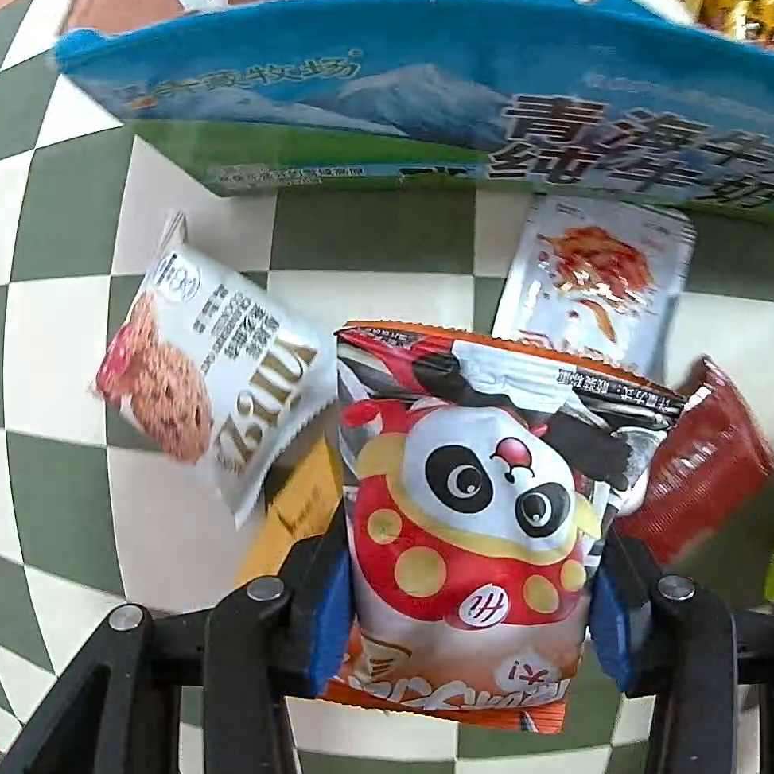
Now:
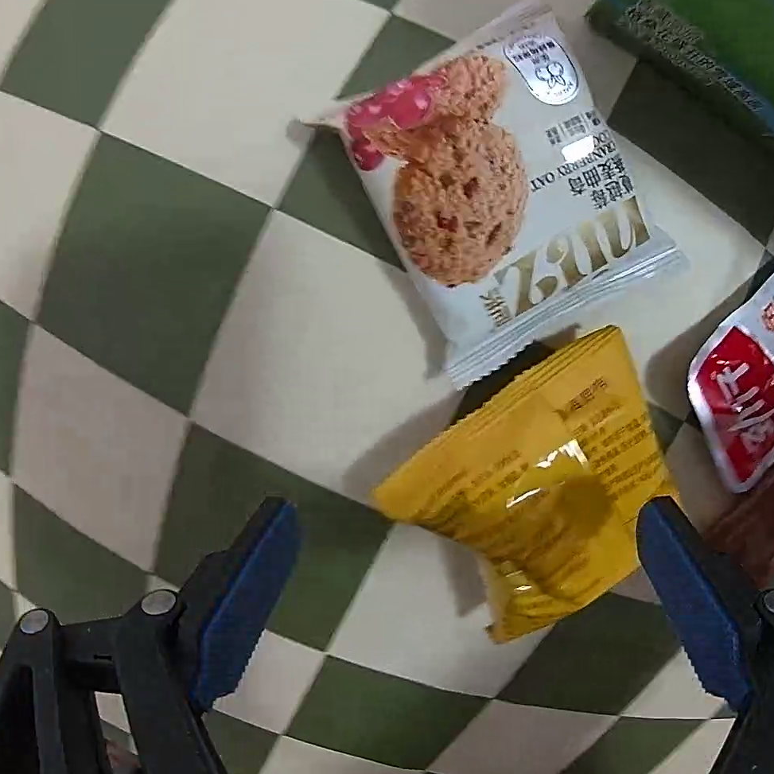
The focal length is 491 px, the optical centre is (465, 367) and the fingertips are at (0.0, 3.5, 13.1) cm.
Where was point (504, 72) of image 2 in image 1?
[154, 300]
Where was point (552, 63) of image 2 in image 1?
[178, 271]
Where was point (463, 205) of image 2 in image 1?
[171, 406]
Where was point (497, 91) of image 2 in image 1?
[153, 317]
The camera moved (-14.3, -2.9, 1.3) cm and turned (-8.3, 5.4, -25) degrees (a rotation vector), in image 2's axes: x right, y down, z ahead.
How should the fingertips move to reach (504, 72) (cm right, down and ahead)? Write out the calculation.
Match in image 1: (154, 300)
Lens distortion: too large to triangulate
Estimated depth: about 12.3 cm
Right of the camera: about 1.1 cm
Down from the camera: about -8.5 cm
Offset = (right, down, depth) - fingertips = (1.1, -8.5, 12.3) - (0.0, 3.5, 13.1) = (1.1, -12.0, -0.8) cm
Between the fingers? no
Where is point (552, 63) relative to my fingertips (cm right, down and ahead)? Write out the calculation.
Match in image 1: (178, 271)
Lens distortion: too large to triangulate
Estimated depth: about 12.3 cm
Right of the camera: about 2.6 cm
Down from the camera: about -9.0 cm
Offset = (right, down, depth) - fingertips = (2.6, -9.0, 12.3) - (0.0, 3.5, 13.1) = (2.6, -12.5, -0.8) cm
Between the fingers? no
